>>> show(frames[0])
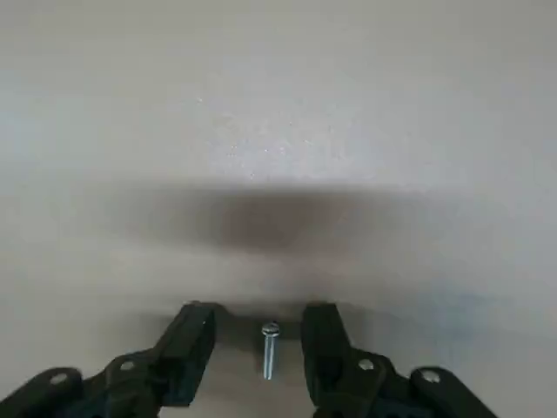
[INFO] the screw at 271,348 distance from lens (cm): 16.1
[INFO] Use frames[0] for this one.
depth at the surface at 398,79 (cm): 15.0
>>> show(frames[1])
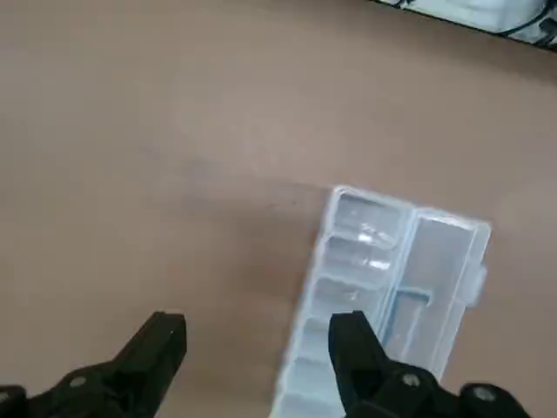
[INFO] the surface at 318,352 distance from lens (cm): 49.9
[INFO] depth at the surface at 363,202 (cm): 52.2
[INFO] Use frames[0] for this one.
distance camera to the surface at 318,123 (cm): 15.3
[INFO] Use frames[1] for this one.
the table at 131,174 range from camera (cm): 52.2
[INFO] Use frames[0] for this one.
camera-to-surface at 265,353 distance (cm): 16.4
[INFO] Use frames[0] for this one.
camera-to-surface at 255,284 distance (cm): 16.1
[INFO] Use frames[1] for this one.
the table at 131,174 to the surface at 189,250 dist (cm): 14.8
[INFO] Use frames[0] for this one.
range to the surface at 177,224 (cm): 16.0
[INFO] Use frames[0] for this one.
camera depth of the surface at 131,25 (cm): 15.3
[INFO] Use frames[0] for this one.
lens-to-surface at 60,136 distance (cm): 15.9
